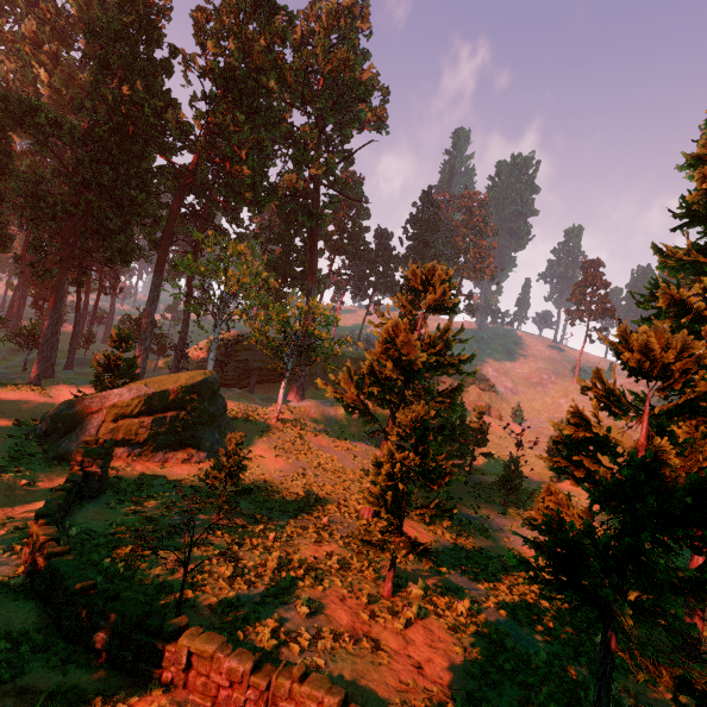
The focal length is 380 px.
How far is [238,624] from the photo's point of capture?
9566mm

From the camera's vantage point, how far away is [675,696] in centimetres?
628

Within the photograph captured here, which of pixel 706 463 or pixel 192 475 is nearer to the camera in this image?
pixel 706 463

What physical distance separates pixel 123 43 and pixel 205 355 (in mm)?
35622

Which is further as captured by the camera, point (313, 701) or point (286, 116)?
point (286, 116)

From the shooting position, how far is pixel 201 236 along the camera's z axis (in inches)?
1413

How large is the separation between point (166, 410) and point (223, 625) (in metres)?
14.0

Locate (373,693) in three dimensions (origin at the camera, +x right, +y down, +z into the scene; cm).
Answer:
(43, 724, 818)

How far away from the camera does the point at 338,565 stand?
13.4 m

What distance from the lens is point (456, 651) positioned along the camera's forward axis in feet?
33.3

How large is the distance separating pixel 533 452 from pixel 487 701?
38072mm

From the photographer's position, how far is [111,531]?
13385mm

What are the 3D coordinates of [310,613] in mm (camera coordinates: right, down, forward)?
(-1172, 7083, 10488)

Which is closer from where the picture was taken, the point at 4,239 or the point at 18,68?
the point at 4,239

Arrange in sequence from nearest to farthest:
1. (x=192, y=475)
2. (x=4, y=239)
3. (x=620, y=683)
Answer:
(x=620, y=683) → (x=192, y=475) → (x=4, y=239)

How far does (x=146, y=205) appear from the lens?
3682cm

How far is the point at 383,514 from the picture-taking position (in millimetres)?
11333

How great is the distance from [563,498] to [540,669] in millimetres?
5093

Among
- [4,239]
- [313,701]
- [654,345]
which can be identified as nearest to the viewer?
[313,701]

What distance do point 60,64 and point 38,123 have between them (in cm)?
3362

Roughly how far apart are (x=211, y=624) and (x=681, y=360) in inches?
483

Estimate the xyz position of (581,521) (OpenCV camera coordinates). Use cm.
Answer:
(517, 381, 853)

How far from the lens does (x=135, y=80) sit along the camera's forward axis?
32766 mm
